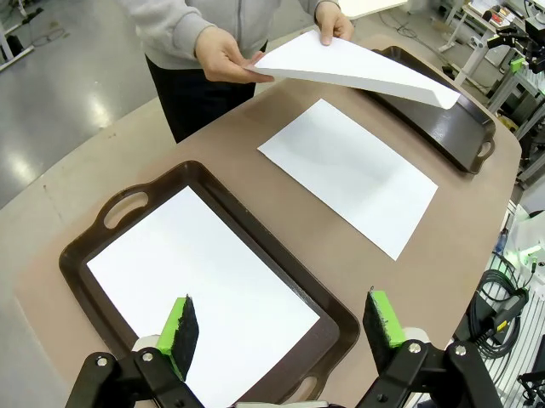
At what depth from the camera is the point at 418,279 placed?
477mm

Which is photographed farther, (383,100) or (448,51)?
(448,51)

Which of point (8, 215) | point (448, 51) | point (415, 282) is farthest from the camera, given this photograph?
point (448, 51)

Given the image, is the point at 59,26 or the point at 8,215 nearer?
the point at 8,215

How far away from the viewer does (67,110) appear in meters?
1.674

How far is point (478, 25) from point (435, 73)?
13.248 feet

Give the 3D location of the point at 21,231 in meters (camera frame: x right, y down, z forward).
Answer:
(-1.335, 0.144, 1.257)

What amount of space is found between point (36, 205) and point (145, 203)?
54.46 inches

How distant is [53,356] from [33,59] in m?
2.838

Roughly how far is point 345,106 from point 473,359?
638 mm

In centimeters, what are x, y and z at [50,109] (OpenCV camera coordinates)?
(-151.7, -66.1, 166.1)

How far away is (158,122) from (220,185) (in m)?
1.427

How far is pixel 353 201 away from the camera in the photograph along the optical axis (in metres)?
0.530

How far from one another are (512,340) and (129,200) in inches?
36.94

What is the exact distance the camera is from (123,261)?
16.69 inches

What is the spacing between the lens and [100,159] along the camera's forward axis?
1520mm

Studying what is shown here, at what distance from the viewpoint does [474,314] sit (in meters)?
0.582

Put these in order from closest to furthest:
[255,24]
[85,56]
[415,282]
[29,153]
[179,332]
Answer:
[179,332]
[415,282]
[255,24]
[29,153]
[85,56]

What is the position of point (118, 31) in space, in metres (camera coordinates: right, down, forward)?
(-1.330, -1.528, 2.158)

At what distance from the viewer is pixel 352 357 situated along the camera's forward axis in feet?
1.331

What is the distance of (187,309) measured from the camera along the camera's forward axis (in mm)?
126

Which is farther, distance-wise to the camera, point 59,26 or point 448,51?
point 448,51

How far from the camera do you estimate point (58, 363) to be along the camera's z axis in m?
0.338
